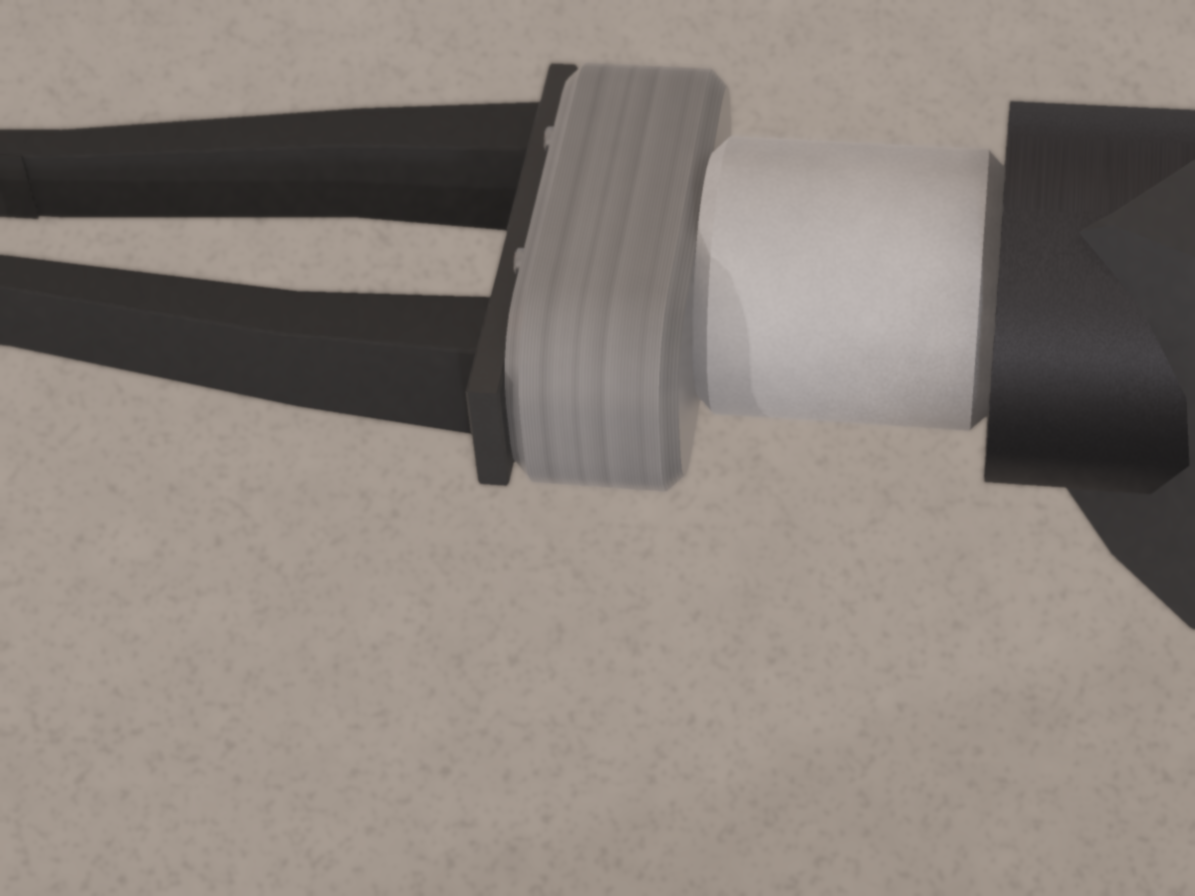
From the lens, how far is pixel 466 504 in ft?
6.214

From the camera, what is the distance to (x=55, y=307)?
1.574 feet

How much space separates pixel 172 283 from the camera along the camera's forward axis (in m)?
0.477

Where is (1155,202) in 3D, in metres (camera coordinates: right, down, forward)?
(0.093, -0.041, 0.434)

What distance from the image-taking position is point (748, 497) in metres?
1.897

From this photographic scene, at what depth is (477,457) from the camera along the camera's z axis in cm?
46.1

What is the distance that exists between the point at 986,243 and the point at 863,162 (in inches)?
1.10

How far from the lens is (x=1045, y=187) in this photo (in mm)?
445

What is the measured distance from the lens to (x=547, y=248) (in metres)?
0.459

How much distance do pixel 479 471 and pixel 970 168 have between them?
10.3 cm

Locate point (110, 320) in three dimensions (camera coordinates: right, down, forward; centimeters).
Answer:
(-8.9, -2.3, 47.7)

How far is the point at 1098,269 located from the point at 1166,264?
0.017 m

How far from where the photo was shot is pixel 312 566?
186.4 cm

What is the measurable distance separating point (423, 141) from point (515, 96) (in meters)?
1.635

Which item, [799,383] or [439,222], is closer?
[799,383]

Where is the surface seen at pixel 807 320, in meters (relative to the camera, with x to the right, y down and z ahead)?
(0.037, -0.022, 0.457)

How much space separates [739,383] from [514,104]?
0.079m

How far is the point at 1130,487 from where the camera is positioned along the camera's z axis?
46.6 cm

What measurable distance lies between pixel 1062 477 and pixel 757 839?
4.274 ft
